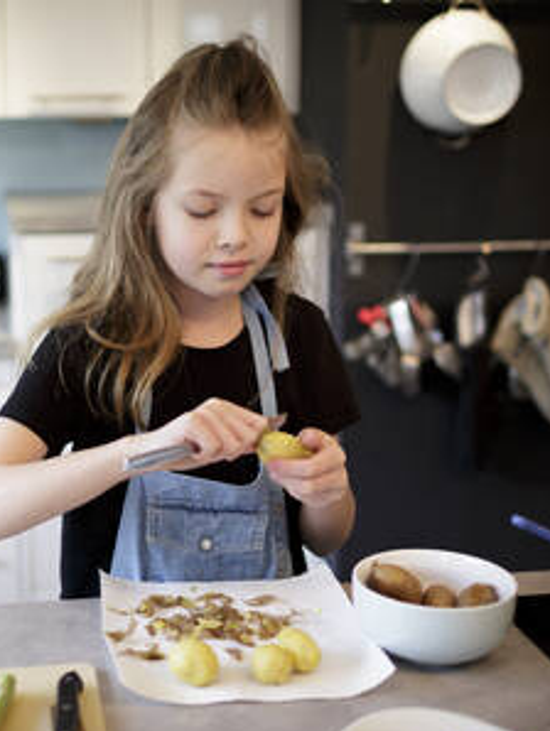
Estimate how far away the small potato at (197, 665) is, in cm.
95.6
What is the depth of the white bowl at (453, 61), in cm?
233.2
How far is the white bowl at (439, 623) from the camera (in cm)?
98.2
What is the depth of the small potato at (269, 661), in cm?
95.8
